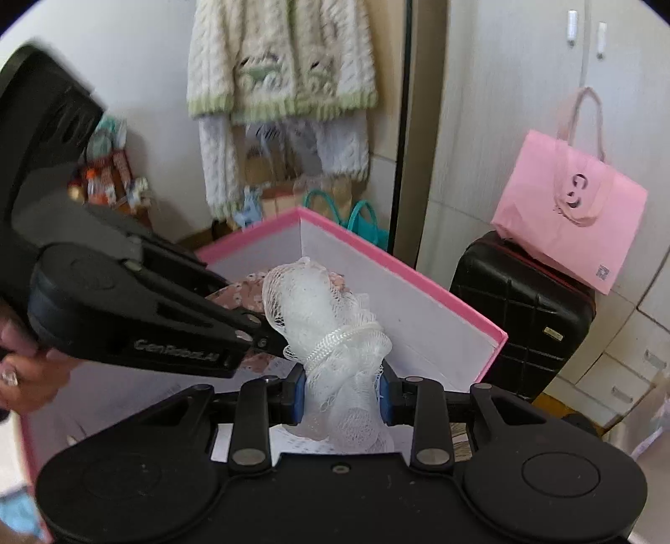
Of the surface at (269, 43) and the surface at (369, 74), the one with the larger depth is the surface at (369, 74).
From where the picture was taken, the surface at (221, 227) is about 152.3 cm away.
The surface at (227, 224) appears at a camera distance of 154.0 cm.
